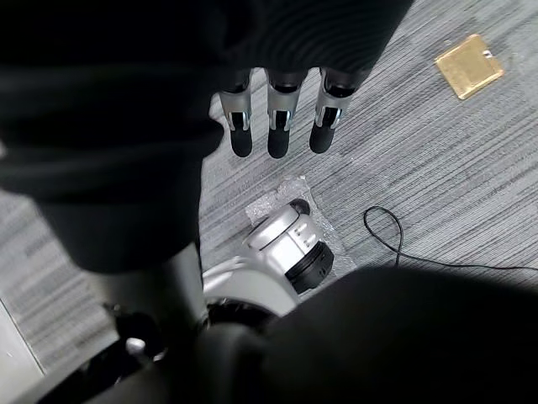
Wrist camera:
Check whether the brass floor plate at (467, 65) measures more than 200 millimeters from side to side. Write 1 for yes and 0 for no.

0

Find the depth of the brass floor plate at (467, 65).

58.3 centimeters

